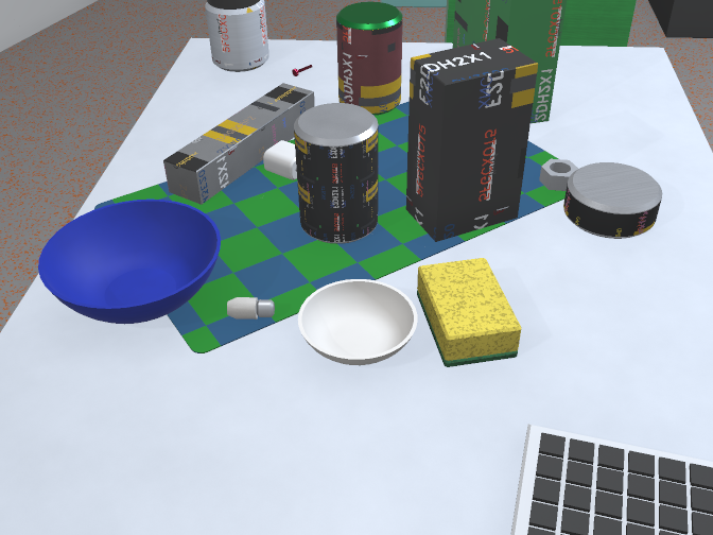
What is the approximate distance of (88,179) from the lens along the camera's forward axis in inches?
102.33

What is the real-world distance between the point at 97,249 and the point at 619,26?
133.9 centimetres

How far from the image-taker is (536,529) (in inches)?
19.48

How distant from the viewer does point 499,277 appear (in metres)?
0.710

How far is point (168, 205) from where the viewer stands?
72.2 cm

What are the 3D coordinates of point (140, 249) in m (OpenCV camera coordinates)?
(-0.195, -0.016, 0.727)

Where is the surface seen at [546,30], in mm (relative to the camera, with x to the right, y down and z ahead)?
(199, -249, 854)

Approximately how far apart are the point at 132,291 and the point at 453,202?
0.294 meters

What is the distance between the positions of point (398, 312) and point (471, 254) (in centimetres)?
11.8

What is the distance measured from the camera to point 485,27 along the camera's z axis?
35.54 inches

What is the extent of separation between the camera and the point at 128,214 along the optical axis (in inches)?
28.53

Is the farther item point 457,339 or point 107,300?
point 107,300

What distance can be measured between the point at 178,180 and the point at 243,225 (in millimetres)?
87

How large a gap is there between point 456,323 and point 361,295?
9.2cm

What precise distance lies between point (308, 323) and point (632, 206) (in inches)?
12.39

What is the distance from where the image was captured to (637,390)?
60.5 cm

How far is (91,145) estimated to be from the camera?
2.771 m

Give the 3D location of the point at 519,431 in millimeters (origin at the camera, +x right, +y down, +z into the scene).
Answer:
(115, 116, 576)

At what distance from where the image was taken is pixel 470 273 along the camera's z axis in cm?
66.5
